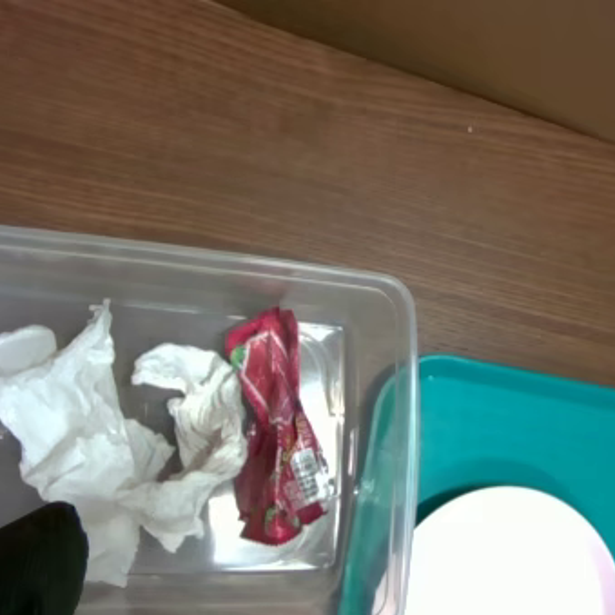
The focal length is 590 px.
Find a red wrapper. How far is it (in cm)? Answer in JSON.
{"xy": [283, 479], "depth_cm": 34.4}
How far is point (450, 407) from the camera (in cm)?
42.2
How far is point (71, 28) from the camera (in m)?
0.392
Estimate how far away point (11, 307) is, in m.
0.349
